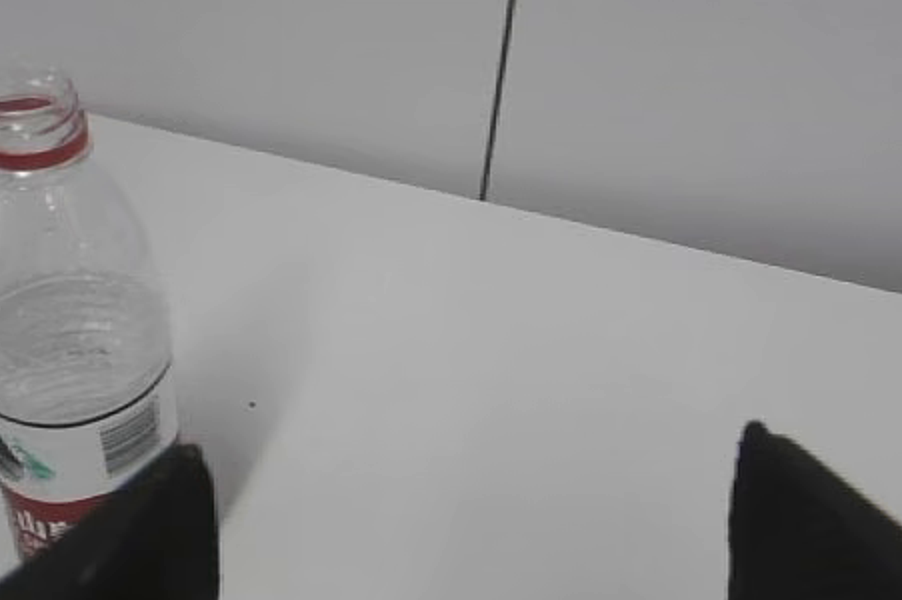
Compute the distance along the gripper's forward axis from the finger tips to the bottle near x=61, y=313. The bottle near x=61, y=313: 15.6 cm.
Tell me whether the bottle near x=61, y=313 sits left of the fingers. yes
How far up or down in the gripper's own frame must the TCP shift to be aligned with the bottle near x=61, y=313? Move 4.6 cm down.
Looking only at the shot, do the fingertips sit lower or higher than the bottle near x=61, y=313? The fingertips are lower in the shot.
